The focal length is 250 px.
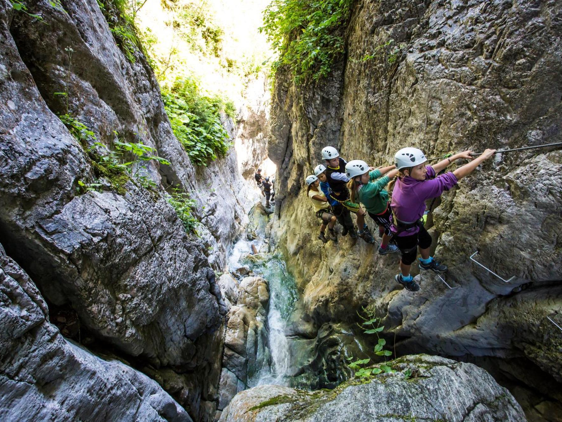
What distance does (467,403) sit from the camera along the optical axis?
2757 millimetres

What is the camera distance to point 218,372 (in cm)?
675

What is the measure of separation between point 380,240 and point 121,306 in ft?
16.5

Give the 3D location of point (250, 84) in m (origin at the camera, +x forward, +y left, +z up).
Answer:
(17.67, 2.14, 8.91)

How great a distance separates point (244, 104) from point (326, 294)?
15232 millimetres

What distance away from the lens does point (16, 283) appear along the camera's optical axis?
2297mm

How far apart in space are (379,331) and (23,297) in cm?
583

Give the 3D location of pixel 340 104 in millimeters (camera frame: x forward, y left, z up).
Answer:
(7485, -1796, 3199)

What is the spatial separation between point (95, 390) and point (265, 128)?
20.9m

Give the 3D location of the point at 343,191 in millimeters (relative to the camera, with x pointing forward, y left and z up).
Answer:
(5751, -1460, 447)

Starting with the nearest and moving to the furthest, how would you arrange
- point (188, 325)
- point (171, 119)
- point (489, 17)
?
point (489, 17) < point (188, 325) < point (171, 119)

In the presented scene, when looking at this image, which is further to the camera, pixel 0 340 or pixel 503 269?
pixel 503 269

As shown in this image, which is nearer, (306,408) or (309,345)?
(306,408)

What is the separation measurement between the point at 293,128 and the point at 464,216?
8581 millimetres

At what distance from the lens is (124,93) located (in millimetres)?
5165

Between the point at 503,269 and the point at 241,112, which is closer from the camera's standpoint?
the point at 503,269

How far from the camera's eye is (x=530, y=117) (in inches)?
113

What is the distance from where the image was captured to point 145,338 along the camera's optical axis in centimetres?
405

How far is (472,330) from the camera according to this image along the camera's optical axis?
3745mm

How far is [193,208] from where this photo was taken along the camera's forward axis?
330 inches

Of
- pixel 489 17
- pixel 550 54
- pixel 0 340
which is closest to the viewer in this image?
pixel 0 340

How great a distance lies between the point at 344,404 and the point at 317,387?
13.5 ft

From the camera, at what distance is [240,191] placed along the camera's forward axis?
17322 millimetres
